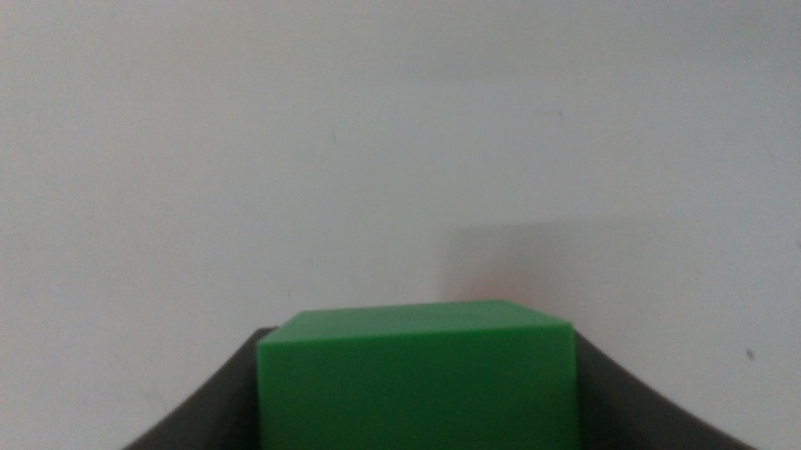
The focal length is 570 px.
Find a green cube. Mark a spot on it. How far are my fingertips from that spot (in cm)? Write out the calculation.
Where the fingertips would meet: pixel (424, 363), depth ≈ 11.9 cm
Green cube: pixel (438, 375), depth ≈ 9.8 cm
Forward = object depth − fingertip depth = 9.8 − 11.9 = -2.1 cm
Right of the fingertips ≈ 0.2 cm
Down from the fingertips ≈ -0.3 cm
Straight-line distance = √(forward² + right² + down²) = √((-2.1)² + 0.2² + (-0.3)²) = 2.1 cm
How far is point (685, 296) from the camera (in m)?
0.283
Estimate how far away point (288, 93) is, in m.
0.290
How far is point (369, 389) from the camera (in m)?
0.096
